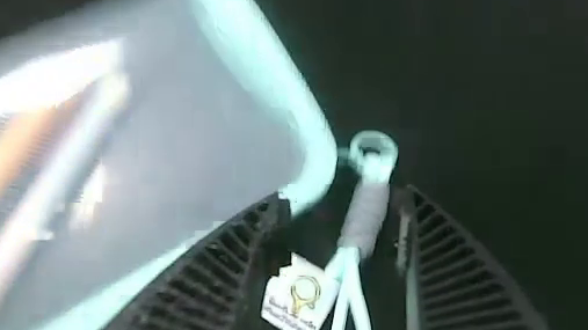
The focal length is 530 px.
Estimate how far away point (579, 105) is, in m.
0.288
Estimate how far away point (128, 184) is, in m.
0.239
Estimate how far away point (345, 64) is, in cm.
27.8
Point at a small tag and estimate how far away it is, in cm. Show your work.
Pixel: (300, 297)
Endpoints: (280, 329), (315, 267)
Size in the image = √((315 − 280)² + (329 − 267)²) = 71 px
True size ≈ 2.9 cm
Distance from the camera = focal length × true size / size in the image = 530 × 2.9 / 71 = 21.6 cm
